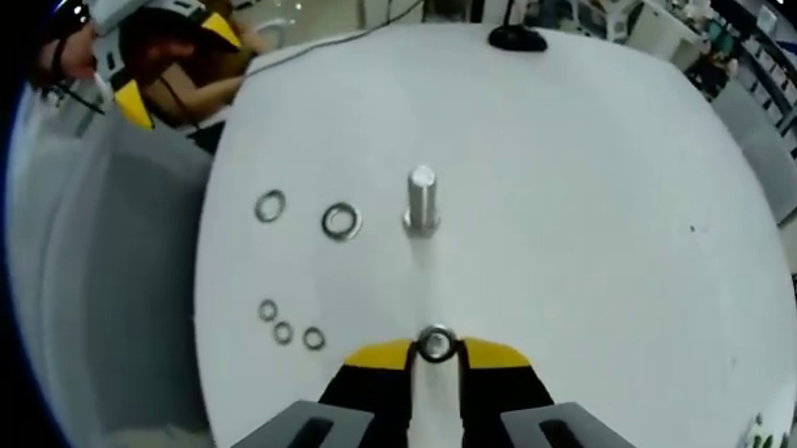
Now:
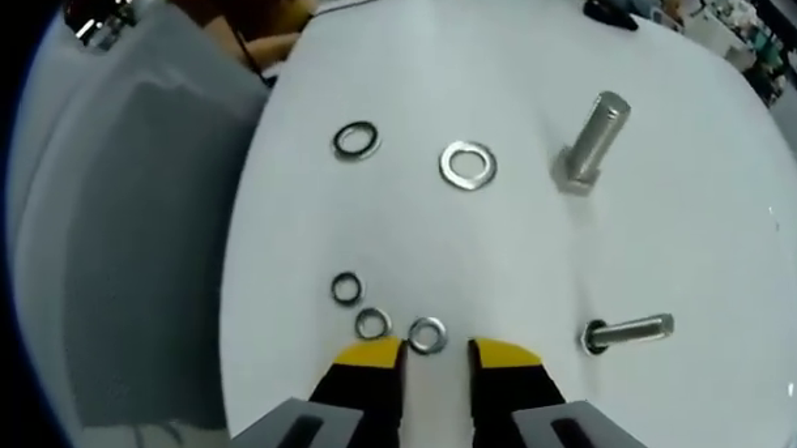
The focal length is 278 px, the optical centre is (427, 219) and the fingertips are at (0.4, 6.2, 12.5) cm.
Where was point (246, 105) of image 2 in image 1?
[196, 172]
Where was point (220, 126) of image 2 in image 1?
[178, 194]
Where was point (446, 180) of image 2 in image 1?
[328, 234]
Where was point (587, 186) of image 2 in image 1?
[431, 231]
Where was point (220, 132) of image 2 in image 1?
[179, 199]
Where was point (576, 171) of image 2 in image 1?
[419, 222]
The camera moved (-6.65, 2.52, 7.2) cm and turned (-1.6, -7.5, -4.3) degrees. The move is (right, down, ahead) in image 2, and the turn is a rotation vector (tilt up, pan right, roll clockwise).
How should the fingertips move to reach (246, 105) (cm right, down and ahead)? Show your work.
Same point in image 1: (196, 172)
Lens distortion: too large to triangulate
Estimated depth ≈ 21.1 cm
Right of the camera ≈ -17.5 cm
Down from the camera ≈ -11.1 cm
From the fingertips = (right, down, depth) - fingertips = (-17.5, -11.1, 21.1) - (0.4, 6.2, 12.5) = (-17.9, -17.3, 8.6) cm
Would the fingertips close on that exact spot? no
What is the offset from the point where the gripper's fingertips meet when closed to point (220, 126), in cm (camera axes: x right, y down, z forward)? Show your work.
Same point in image 1: (178, 194)
Lens distortion: too large to triangulate
Estimated depth ≈ 18.6 cm
Right of the camera ≈ -18.4 cm
Down from the camera ≈ -8.3 cm
From the fingertips = (right, down, depth) - fingertips = (-18.4, -8.3, 18.6) - (0.4, 6.2, 12.5) = (-18.8, -14.5, 6.1) cm
Would the fingertips close on that exact spot? no
